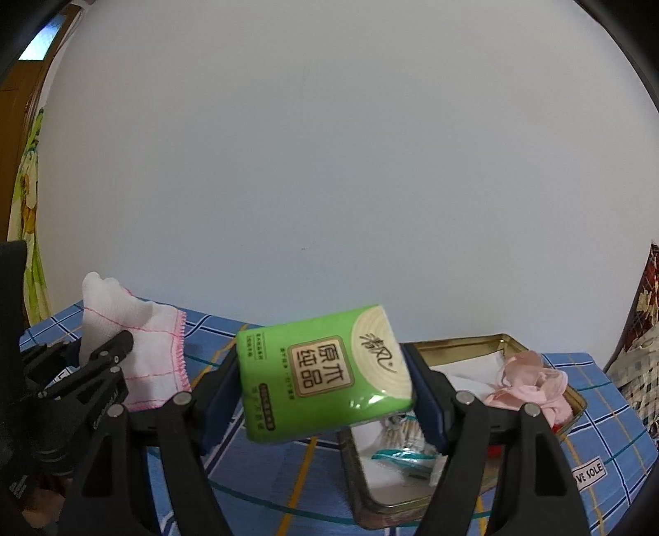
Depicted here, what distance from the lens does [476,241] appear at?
0.848 ft

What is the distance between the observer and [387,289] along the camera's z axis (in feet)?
0.968

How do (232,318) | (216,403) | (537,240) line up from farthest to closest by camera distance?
(232,318)
(537,240)
(216,403)

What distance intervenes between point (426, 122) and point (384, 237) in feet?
0.475

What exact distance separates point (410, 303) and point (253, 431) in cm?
25.7

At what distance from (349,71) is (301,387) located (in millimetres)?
311

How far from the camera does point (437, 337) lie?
30.5 centimetres

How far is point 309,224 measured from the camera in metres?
0.288

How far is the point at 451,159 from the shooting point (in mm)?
236

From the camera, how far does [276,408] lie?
0.083 meters

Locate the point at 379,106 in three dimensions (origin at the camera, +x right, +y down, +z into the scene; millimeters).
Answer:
(65, -188, 232)

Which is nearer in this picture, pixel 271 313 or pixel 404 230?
pixel 404 230

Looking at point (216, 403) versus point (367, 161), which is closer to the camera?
point (216, 403)

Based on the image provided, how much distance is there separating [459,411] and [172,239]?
0.385 metres

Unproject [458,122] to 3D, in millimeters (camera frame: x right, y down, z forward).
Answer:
(156, -174, 219)

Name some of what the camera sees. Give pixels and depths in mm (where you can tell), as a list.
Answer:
- green tissue pack [325,371]: 90 mm
- gold metal tin [461,342]
- blue checked bedsheet [288,486]
- pink crumpled fabric [531,379]

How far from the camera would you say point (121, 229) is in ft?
1.127

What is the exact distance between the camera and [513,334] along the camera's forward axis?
28.3 centimetres
